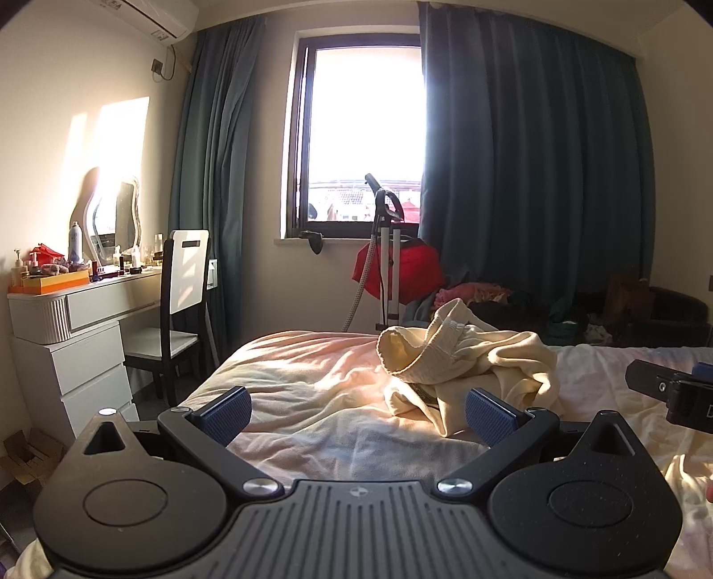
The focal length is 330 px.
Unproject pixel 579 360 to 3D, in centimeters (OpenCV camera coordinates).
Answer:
(52.6, 11.9, 67.0)

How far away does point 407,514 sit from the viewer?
0.053m

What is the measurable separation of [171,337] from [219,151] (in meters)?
1.099

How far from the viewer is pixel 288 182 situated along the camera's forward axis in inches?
73.57

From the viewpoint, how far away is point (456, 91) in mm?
1476

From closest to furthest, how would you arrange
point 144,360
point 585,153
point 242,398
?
point 242,398 → point 144,360 → point 585,153

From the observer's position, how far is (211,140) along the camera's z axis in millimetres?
1649

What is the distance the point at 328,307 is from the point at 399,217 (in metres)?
0.746

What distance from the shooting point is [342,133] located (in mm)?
1823

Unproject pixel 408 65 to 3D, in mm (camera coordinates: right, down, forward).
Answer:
(298, -1543, 1650)

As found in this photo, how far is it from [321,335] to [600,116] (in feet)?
6.825

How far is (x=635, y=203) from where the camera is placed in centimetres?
145.5

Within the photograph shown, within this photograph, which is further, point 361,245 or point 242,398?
point 361,245

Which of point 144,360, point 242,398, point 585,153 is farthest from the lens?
point 585,153

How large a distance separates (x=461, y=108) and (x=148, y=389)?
235.4 cm

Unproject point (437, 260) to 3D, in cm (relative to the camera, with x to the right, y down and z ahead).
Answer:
(34.1, -22.9, 144.7)

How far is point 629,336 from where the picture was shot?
40.59 inches

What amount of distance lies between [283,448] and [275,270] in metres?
1.606

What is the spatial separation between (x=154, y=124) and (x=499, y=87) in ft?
6.574

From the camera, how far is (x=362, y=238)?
1.830m

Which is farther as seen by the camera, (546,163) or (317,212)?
(317,212)

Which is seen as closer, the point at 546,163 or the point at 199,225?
the point at 546,163

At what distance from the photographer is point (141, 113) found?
130.9 centimetres
